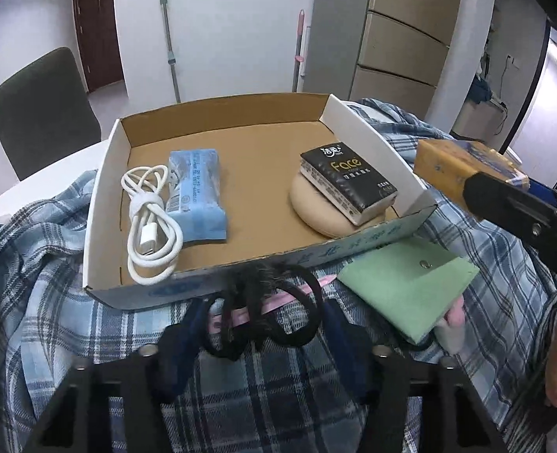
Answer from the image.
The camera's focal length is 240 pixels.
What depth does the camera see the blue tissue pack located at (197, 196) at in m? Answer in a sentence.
Along the camera's viewing axis, the blue tissue pack located at (197, 196) is 0.147 m out.

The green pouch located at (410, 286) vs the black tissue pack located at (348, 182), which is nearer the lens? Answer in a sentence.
Of the green pouch located at (410, 286) and the black tissue pack located at (348, 182), the one in front from the camera's view is the green pouch.

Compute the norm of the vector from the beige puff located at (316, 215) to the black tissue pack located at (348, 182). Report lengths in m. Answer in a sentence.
The distance from the beige puff located at (316, 215) to the black tissue pack located at (348, 182) is 0.032 m.

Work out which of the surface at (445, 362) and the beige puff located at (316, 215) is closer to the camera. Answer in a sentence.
The surface at (445, 362) and the beige puff located at (316, 215) differ in depth, and the closer of them is the surface at (445, 362).

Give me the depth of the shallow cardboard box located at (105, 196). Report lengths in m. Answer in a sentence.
From where the picture was taken, the shallow cardboard box located at (105, 196) is about 0.137 m away.

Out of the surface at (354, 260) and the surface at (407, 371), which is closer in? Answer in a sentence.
Of the surface at (354, 260) and the surface at (407, 371), the shallower in depth is the surface at (407, 371).

